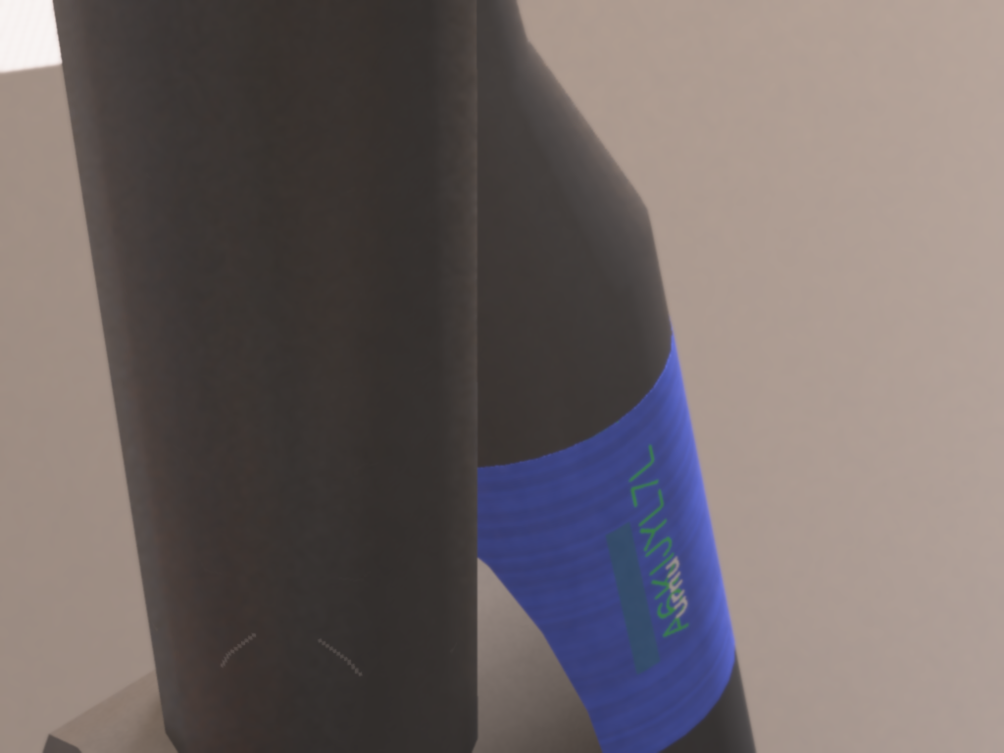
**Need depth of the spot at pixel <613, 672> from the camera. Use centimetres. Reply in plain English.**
Roughly 56.8 centimetres from the viewpoint.

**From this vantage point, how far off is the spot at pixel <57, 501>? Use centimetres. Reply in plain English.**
The depth is 74.2 centimetres.

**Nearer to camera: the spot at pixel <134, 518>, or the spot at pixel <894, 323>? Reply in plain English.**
Closer: the spot at pixel <134, 518>

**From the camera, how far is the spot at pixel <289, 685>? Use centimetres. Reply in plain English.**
39.7 centimetres.

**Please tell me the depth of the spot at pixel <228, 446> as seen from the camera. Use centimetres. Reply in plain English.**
Estimated at 35.8 centimetres.

